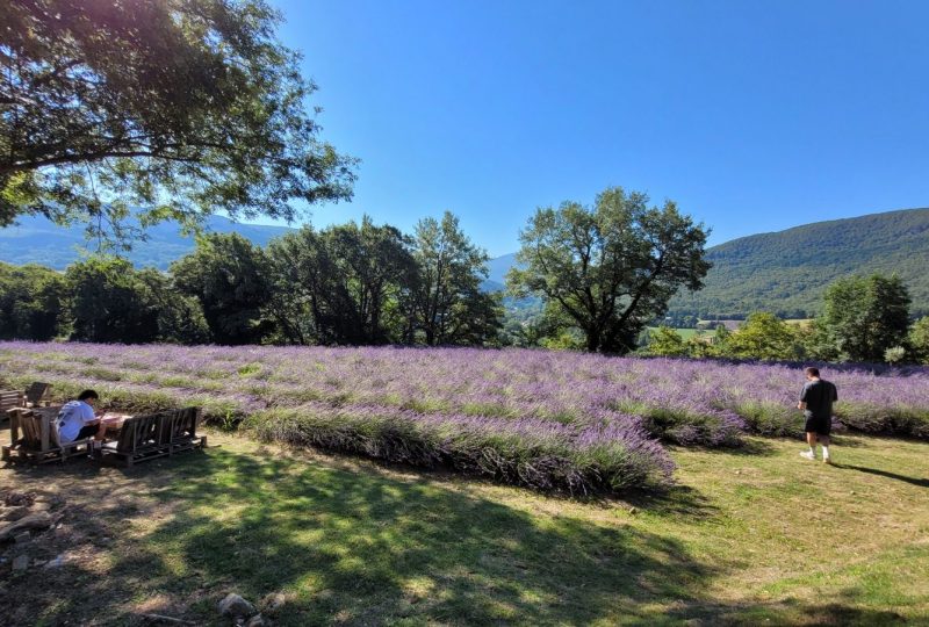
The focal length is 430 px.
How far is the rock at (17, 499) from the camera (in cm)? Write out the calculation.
Edges: (0, 498), (34, 498)
Physical size ≈ 39.8 cm
Size in the image = 34 − 0 = 34 px
Depth = focal length × physical size ÷ size in the image = 430 × 39.8 ÷ 34 = 503.4 cm
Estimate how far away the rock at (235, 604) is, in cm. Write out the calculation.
Edges: (219, 602), (255, 611)
Physical size ≈ 25.8 cm
Size in the image = √((255 − 219)² + (611 − 602)²) = 37 px
Depth = focal length × physical size ÷ size in the image = 430 × 25.8 ÷ 37 = 299.8 cm
